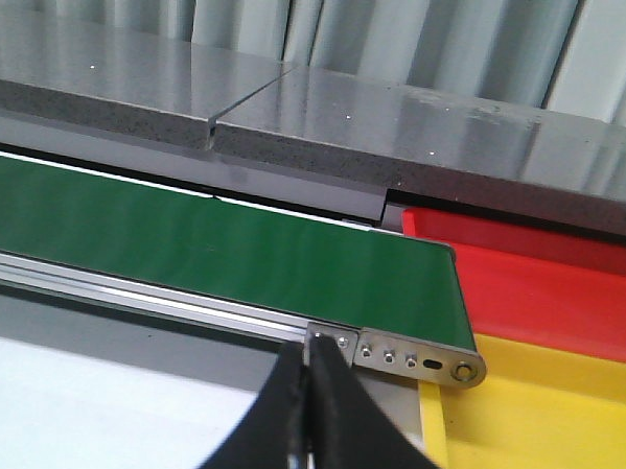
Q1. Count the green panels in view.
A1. There is one green panel.

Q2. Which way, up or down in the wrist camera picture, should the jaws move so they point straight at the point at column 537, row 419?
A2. down

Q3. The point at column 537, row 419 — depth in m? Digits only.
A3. 0.374

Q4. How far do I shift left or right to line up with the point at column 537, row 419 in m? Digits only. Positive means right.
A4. +0.164

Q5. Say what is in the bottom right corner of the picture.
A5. It is a flat, bright yellow surface.

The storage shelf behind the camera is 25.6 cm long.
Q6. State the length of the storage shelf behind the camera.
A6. 25.6 cm

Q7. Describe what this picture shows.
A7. A long green panel with a metallic edge sits in front of grey speckled slabs, with flat red and yellow areas on the right and a pale surface in the foreground.

